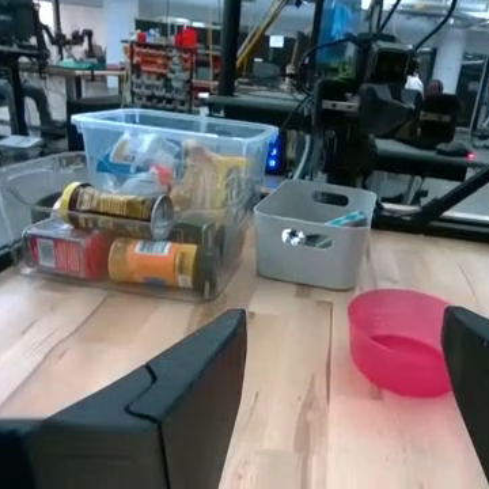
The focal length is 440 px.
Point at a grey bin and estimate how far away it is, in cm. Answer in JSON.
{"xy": [317, 262], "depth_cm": 51.8}
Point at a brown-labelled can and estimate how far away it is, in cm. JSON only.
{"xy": [135, 216], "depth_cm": 45.5}
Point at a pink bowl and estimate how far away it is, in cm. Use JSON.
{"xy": [394, 317], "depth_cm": 44.1}
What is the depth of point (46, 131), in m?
4.31
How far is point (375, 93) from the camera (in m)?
0.52
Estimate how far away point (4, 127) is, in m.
4.11
